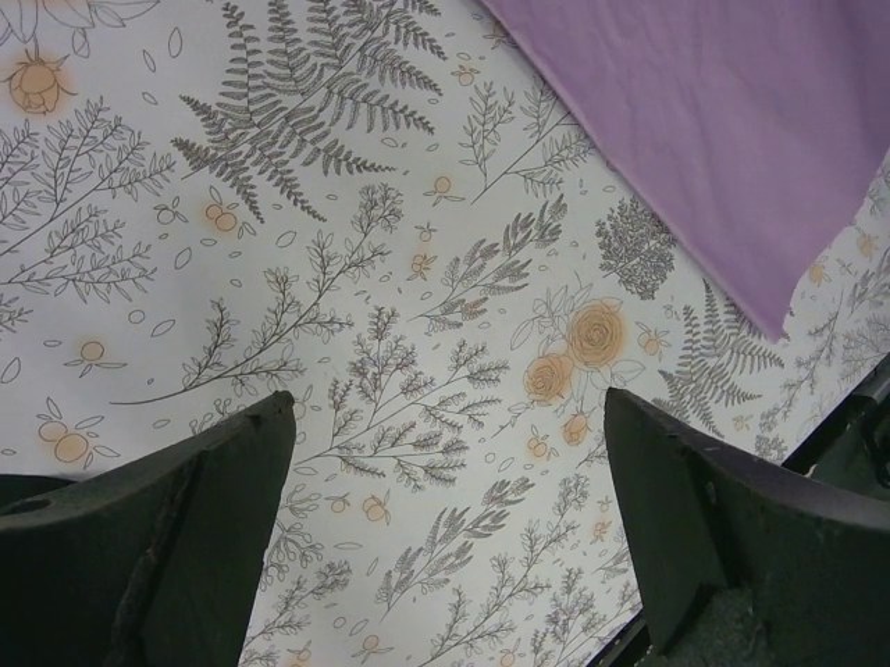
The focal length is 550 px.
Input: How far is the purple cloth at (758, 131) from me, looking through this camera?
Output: about 35.7 centimeters
